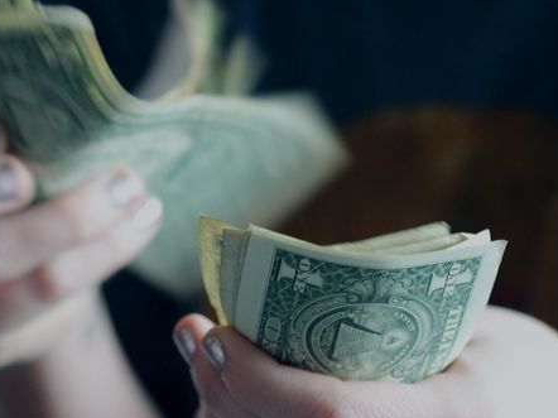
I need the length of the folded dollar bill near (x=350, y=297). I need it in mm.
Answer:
roughly 75 mm
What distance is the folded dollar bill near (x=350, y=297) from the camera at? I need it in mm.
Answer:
roughly 380 mm
